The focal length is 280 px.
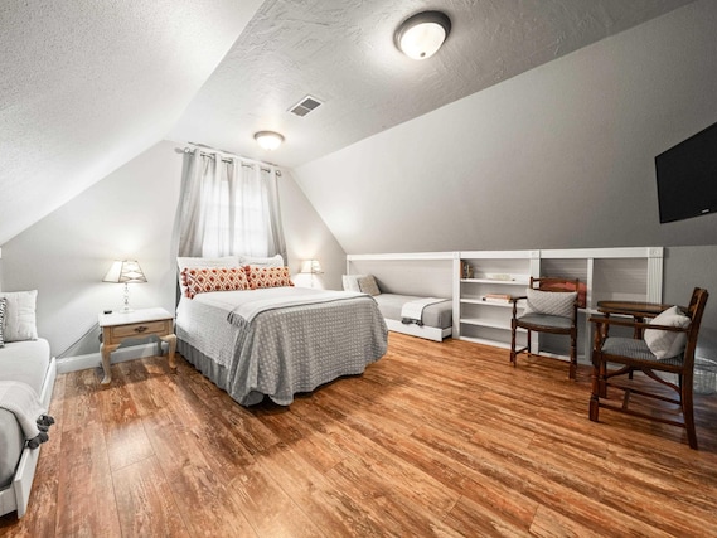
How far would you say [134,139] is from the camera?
2.27m

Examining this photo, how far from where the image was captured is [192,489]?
1.30m

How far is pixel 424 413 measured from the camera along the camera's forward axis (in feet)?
6.72

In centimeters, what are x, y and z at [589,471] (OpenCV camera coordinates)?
(117, 104, 154)

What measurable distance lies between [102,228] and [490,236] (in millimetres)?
4354

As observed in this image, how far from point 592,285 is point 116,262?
4.91 m

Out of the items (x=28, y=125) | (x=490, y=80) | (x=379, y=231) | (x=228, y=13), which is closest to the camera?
(x=28, y=125)

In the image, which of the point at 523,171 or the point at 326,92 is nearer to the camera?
the point at 326,92

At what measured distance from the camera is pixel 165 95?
1.81 metres

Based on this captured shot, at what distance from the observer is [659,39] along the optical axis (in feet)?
5.89

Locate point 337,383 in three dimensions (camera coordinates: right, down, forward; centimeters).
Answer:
(-21, 102, 251)

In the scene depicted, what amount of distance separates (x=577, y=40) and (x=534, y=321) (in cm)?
224

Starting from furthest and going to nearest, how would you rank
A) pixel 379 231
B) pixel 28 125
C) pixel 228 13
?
1. pixel 379 231
2. pixel 228 13
3. pixel 28 125

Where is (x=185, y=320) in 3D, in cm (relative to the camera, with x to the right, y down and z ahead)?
(-185, 55, 290)

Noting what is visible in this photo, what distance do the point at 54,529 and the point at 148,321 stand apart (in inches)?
67.1

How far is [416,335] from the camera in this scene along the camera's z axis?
4.05m

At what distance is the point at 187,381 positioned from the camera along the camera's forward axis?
2491 mm

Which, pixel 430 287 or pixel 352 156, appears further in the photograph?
pixel 430 287

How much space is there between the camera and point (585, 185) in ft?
8.88

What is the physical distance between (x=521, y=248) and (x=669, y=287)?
1.26 m

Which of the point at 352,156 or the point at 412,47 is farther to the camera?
the point at 352,156

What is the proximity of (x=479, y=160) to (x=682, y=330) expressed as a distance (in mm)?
1946

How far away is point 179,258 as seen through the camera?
3.19 meters
